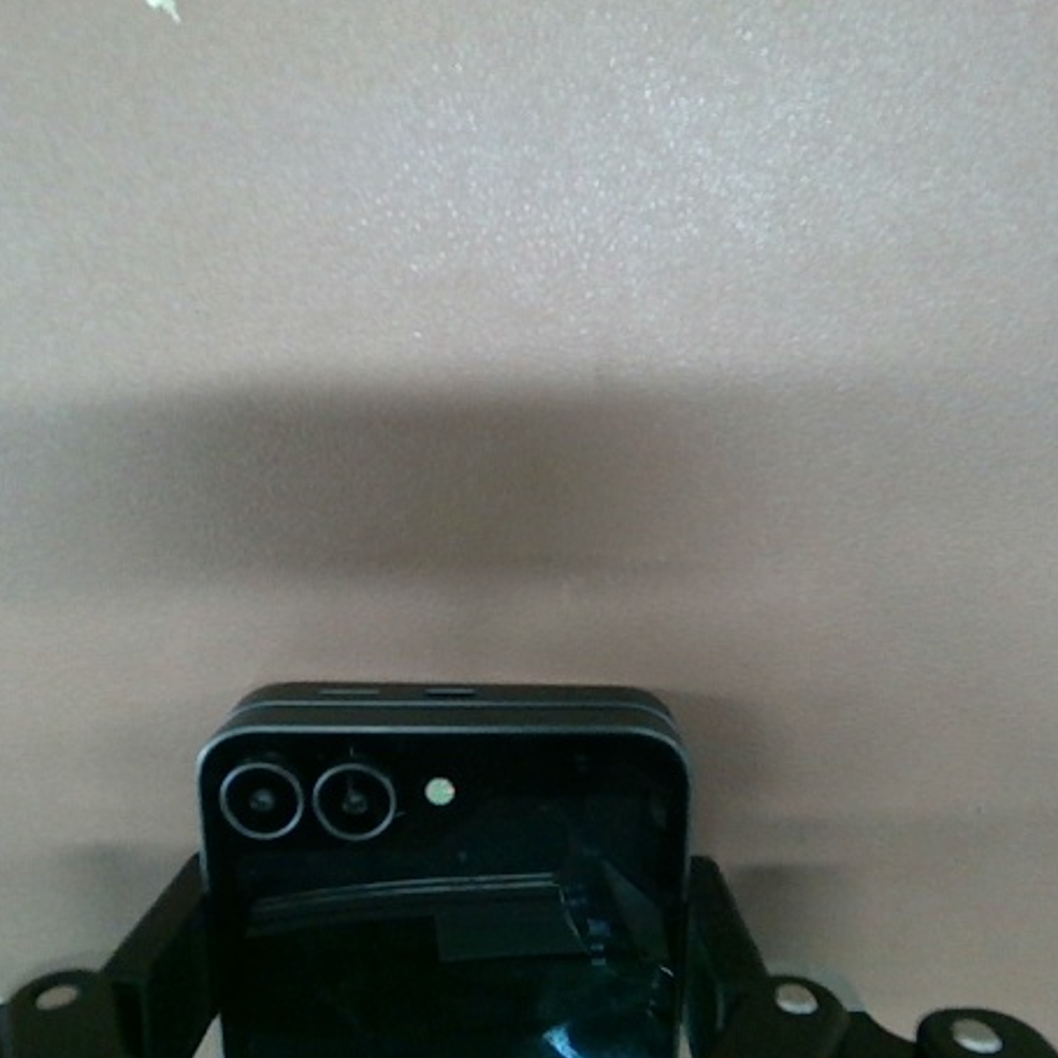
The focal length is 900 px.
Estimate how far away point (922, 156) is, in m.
0.120
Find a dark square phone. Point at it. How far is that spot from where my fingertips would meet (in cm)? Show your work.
Where the fingertips would meet: at (454, 890), depth ≈ 16.4 cm
Dark square phone: at (448, 866), depth ≈ 12.9 cm
Ahead = object depth - fingertip depth = 12.9 - 16.4 = -3.5 cm
Right of the fingertips ≈ 0.1 cm
Down from the fingertips ≈ -1.7 cm
Total distance = sqrt(ahead^2 + right^2 + down^2) = sqrt((-3.5)^2 + 0.1^2 + (-1.7)^2) = 3.9 cm
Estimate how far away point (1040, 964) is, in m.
0.148
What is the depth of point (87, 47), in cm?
12.0
